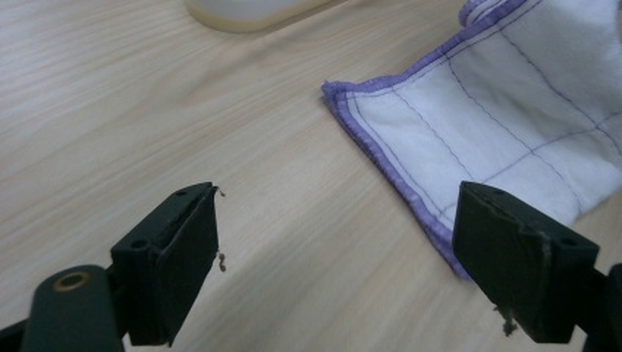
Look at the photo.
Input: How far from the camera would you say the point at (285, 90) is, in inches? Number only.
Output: 7.8
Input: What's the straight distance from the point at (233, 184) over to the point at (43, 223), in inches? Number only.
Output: 3.1
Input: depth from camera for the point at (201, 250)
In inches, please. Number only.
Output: 3.3
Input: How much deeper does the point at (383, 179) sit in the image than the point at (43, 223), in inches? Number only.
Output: 1.8
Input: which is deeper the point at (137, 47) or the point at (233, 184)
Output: point at (137, 47)
